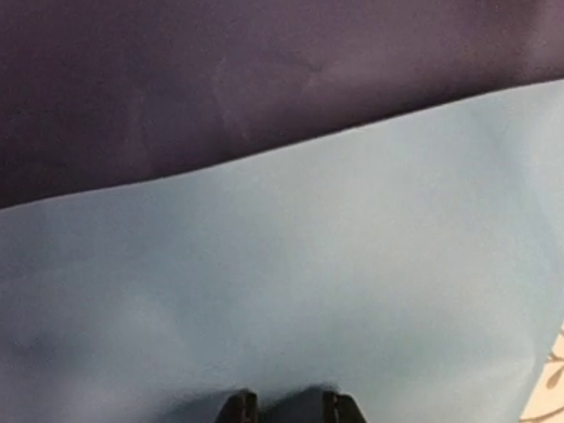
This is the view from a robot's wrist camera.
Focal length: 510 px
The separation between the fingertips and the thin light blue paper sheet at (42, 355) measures 5.2 centimetres.
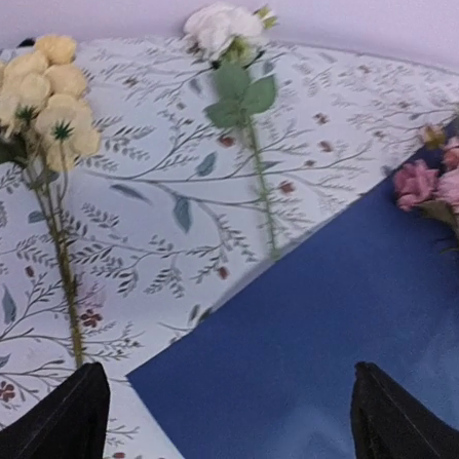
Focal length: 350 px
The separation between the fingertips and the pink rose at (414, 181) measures 28.1 centimetres.
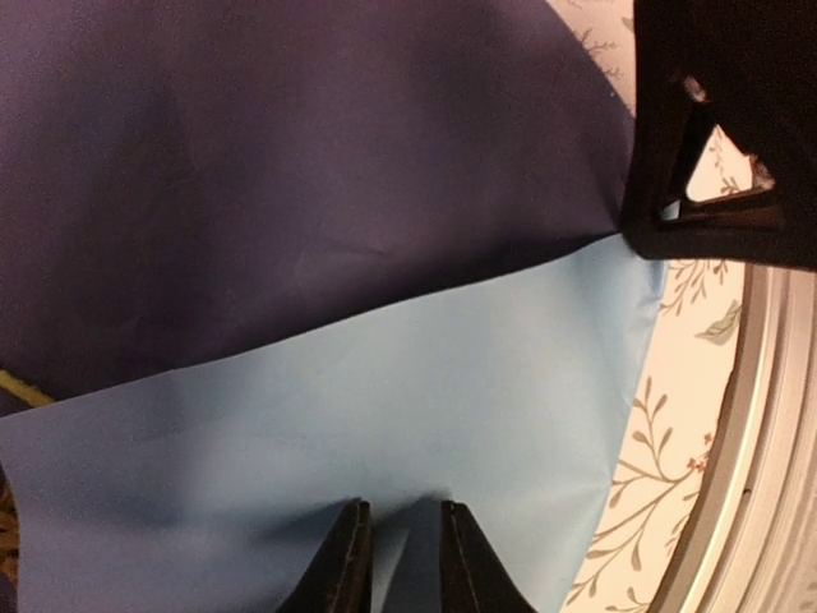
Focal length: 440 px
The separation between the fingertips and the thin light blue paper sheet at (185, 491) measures 5.3 centimetres.
